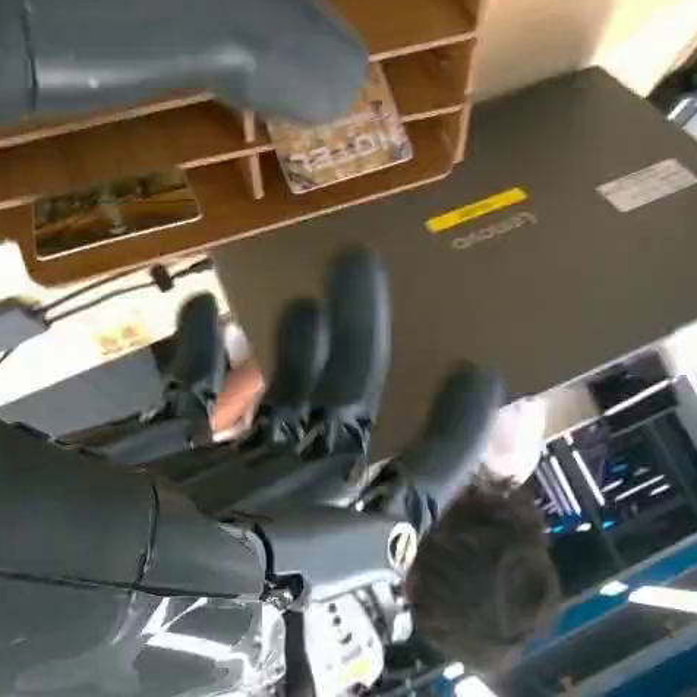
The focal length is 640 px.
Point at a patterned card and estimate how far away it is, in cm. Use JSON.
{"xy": [334, 151], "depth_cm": 25.8}
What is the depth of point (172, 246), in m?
0.26
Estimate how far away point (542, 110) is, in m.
0.50
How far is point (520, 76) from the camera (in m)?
0.51
